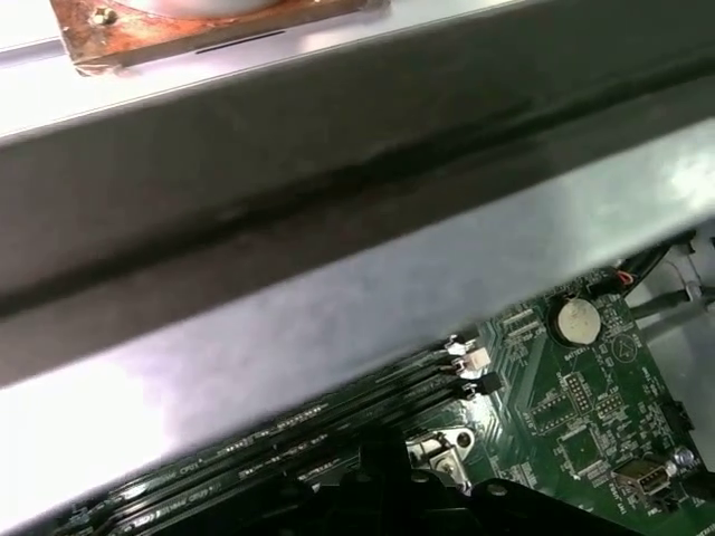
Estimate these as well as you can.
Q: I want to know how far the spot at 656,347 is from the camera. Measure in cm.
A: 21.2 centimetres
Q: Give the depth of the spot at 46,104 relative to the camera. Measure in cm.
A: 19.3 centimetres
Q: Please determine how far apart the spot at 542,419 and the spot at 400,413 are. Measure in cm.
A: 6.1 centimetres
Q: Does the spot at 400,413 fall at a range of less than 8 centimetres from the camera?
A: no
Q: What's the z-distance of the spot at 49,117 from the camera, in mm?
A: 192 millimetres
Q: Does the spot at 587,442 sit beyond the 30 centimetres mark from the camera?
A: no
